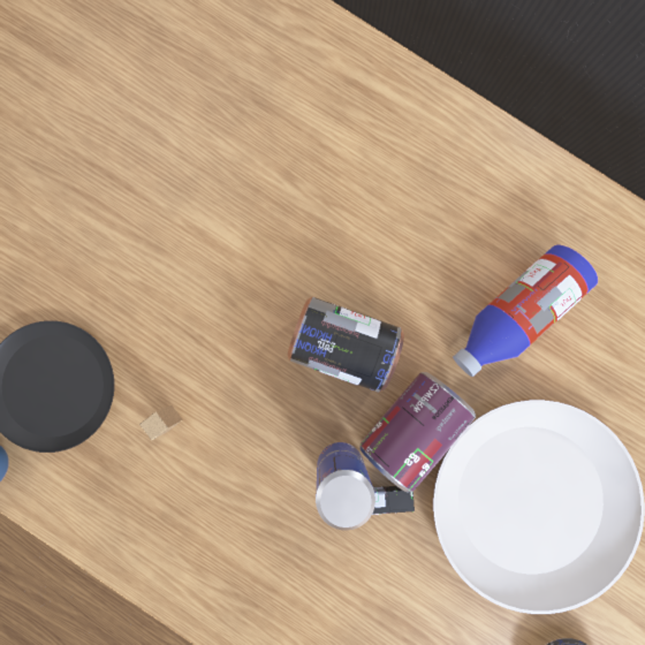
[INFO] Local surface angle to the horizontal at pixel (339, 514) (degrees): 0
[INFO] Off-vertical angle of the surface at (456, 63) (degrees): 0
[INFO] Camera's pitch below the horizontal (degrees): 87
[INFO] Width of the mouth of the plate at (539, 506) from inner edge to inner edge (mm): 223
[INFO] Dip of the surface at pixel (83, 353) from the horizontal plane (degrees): 1
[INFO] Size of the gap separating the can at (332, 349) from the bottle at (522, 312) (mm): 62
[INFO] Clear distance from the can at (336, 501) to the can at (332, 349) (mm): 68
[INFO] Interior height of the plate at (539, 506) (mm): 22
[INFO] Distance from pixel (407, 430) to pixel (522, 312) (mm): 171
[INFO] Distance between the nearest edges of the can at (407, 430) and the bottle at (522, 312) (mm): 29
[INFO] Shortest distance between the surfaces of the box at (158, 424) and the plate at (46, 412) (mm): 50
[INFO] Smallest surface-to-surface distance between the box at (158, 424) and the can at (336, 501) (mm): 161
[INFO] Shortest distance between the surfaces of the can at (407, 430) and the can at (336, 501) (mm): 5
